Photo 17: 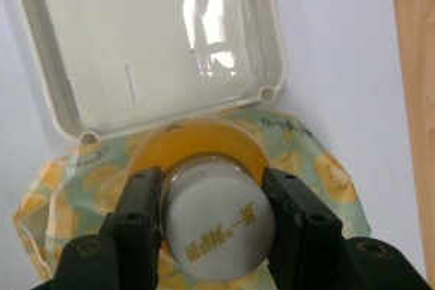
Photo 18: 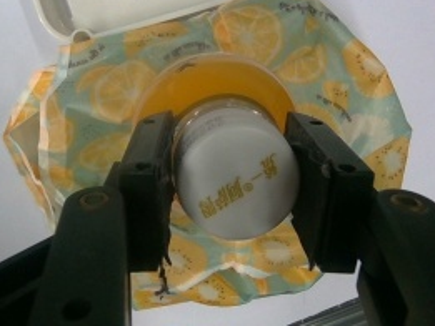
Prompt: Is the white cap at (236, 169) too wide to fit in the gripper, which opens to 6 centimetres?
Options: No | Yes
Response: No

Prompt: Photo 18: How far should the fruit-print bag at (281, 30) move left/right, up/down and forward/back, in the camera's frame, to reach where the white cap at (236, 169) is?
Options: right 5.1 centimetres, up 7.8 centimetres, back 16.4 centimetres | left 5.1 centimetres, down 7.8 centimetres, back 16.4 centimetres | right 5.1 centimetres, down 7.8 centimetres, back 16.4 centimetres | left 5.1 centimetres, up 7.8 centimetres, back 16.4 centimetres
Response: left 5.1 centimetres, down 7.8 centimetres, back 16.4 centimetres

